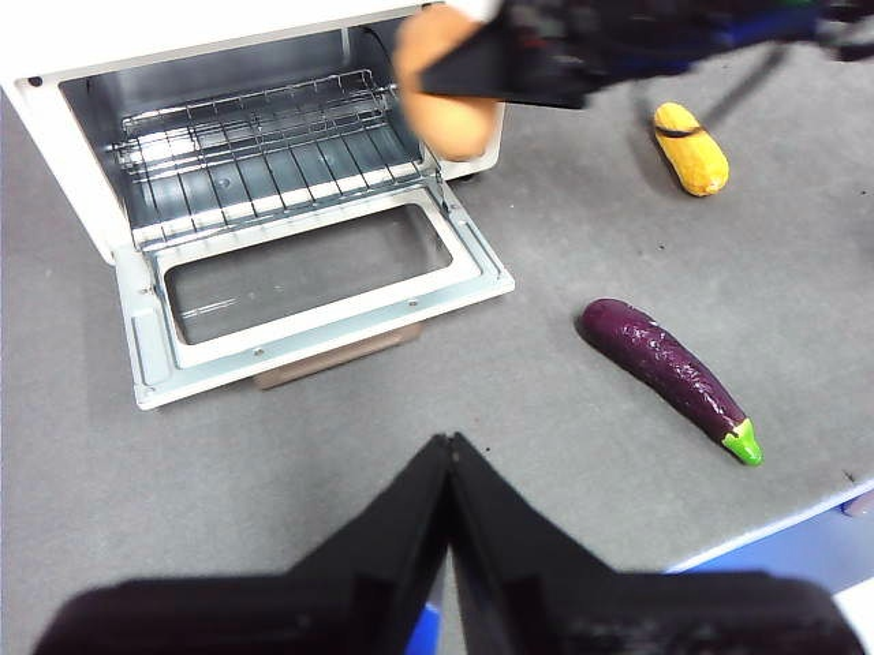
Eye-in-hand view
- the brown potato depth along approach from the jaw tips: 272 mm
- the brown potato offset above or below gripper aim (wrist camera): up 55 mm
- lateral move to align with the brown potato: right 4 mm
